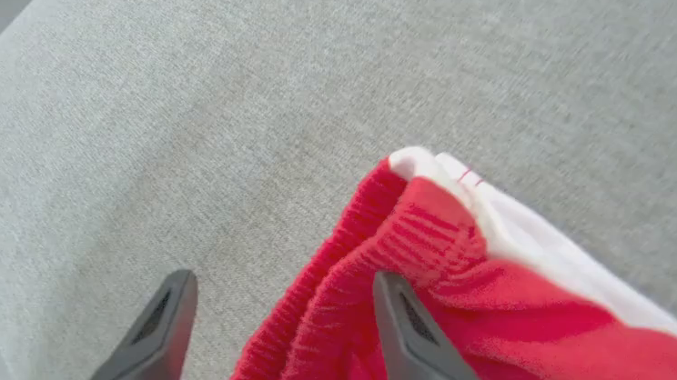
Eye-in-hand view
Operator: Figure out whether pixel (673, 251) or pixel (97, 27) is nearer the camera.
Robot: Pixel (673, 251)
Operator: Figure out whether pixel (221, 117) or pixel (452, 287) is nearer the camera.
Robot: Pixel (452, 287)
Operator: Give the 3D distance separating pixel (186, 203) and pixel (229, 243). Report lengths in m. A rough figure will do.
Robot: 0.03 m
